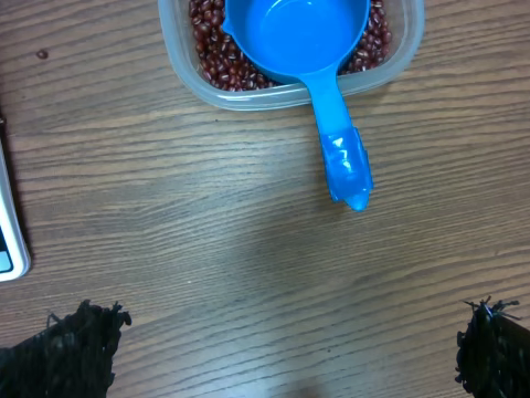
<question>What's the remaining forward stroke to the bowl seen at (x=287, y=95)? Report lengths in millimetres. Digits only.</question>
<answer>155</answer>
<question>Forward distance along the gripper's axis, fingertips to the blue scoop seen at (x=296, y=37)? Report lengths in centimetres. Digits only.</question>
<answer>20.6</answer>
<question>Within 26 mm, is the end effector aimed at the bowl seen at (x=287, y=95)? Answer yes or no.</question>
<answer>No</answer>
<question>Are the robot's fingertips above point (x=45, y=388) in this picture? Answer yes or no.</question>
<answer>Yes</answer>
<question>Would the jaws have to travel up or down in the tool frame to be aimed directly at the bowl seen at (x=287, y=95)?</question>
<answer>up</answer>
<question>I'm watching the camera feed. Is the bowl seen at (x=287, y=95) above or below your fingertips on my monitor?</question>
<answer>Above</answer>
